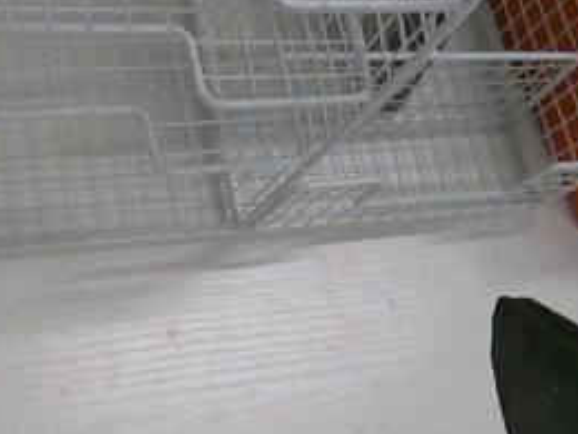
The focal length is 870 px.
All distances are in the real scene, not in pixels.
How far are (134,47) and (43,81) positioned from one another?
0.170 feet

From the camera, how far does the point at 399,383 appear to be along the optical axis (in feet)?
1.43

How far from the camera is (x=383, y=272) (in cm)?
45.4

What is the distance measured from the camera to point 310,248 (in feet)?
1.46

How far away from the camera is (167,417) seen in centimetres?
38.9

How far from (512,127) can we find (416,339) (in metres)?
0.15

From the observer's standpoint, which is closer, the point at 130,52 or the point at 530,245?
the point at 130,52

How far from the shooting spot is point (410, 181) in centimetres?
48.0

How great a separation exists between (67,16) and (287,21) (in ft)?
0.40

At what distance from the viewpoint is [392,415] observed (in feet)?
1.41

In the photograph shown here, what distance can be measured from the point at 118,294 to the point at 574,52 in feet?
0.86

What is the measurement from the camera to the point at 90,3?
446mm

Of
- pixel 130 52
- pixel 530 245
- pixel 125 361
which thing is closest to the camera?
pixel 125 361

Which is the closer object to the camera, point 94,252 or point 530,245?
point 94,252

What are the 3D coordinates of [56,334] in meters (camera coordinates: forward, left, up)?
(0.383, 0.104, -0.052)

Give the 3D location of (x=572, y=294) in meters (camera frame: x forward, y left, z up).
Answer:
(0.493, -0.159, -0.044)

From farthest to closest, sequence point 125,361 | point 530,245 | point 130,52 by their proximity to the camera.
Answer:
point 530,245, point 130,52, point 125,361

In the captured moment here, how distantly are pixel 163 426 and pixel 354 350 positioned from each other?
0.10 metres

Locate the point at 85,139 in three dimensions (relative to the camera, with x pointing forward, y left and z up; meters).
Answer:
(0.419, 0.099, 0.038)

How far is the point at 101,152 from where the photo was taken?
42.0 cm

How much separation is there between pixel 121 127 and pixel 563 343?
1.111ft

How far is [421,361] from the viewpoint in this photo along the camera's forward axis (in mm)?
445
